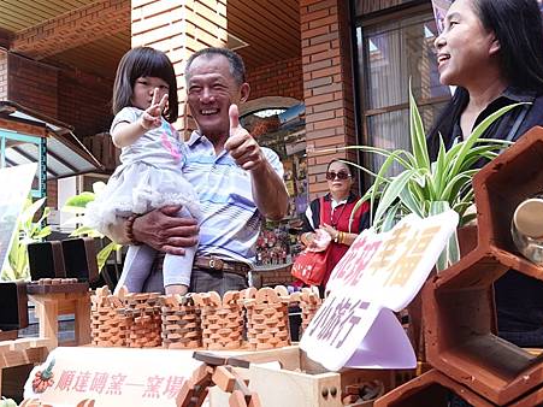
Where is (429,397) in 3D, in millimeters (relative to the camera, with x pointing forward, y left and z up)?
(738, -196, -242)

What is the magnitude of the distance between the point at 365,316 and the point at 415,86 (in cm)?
478

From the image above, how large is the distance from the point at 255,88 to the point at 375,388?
23.3 ft

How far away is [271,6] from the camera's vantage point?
611cm

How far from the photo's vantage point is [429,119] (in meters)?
4.95

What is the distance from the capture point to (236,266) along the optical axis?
160 cm

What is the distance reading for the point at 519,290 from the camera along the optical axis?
0.95 m

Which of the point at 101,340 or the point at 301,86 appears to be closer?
the point at 101,340

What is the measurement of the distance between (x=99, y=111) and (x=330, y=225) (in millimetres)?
6358

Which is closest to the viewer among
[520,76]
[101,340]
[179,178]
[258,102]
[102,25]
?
[520,76]

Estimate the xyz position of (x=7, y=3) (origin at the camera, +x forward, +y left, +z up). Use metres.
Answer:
(6.31, 2.70, 2.06)

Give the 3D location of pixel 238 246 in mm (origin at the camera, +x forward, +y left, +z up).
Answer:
(1616, 87, -115)

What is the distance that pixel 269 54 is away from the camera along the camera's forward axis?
24.1ft

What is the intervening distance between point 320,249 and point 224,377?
9.61ft

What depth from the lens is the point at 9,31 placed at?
7.10 metres

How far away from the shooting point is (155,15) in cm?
343

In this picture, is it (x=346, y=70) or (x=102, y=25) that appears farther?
(x=102, y=25)

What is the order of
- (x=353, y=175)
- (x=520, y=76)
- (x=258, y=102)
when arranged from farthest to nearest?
(x=258, y=102), (x=353, y=175), (x=520, y=76)

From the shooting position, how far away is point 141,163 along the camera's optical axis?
5.60 feet

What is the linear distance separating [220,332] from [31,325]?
3.82 ft

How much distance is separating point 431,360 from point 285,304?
503 millimetres

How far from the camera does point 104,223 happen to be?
1.66 meters

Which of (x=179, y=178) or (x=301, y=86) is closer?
(x=179, y=178)
